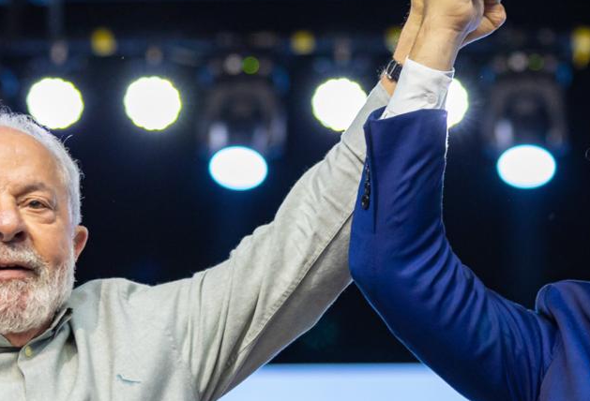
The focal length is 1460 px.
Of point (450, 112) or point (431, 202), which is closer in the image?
point (431, 202)

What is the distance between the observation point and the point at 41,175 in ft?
8.47

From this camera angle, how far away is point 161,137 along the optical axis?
5620 millimetres

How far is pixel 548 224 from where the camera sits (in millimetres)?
5631

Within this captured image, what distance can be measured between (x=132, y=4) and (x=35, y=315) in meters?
3.24

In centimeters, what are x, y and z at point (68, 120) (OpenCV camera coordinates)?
(-77, -27, 503)

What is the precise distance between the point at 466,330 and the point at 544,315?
229 mm

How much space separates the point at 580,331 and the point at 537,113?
252cm

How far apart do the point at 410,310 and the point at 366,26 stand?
10.9 ft

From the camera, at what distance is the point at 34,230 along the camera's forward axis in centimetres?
253

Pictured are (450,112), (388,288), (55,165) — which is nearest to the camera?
(388,288)

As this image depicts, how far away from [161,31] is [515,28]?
4.20 feet

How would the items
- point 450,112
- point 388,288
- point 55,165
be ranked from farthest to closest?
point 450,112 > point 55,165 > point 388,288

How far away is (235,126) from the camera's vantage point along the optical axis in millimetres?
4939

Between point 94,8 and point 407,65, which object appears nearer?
point 407,65

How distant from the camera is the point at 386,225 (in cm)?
223

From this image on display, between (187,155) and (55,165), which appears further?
(187,155)

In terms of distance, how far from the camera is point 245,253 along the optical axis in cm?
256

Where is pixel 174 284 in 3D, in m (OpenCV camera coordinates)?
(-0.21, 0.15, 2.61)

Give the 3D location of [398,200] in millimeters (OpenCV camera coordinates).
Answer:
(158, -1, 2230)

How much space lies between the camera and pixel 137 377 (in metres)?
2.42

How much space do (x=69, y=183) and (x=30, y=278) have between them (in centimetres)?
23

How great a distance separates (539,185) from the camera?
5.12 metres
